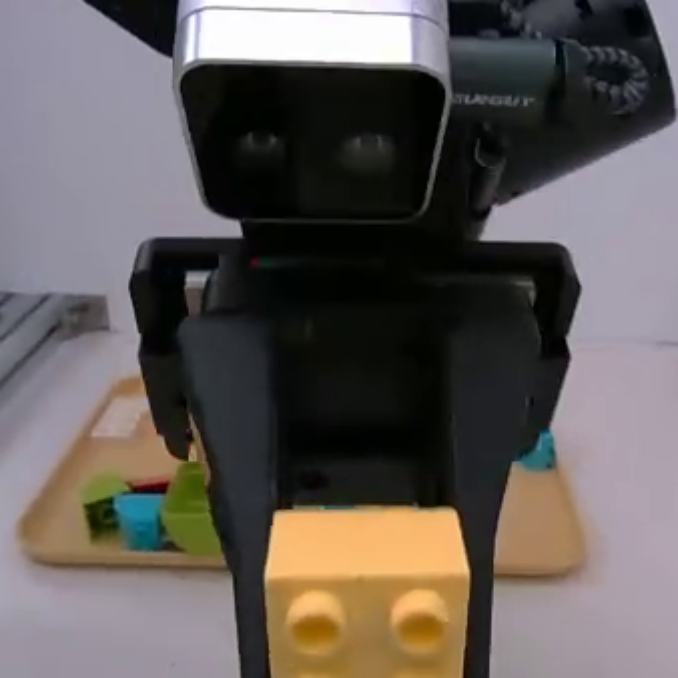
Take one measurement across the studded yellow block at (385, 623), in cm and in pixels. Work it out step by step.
Actual size ≈ 3.0 cm
Edge pixels: (267, 623), (464, 623)
Size in the image = 464 - 267 = 197 px
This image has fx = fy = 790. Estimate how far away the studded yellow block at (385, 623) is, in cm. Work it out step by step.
Distance from the camera = focal length * actual size / size in the image = 790 * 3.0 / 197 = 12.0 cm
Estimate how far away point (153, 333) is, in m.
0.185
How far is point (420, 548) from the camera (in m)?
0.123
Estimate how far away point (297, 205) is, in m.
0.155
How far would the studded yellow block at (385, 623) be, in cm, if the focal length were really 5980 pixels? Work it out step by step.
Distance from the camera = focal length * actual size / size in the image = 5980 * 3.0 / 197 = 91.1 cm
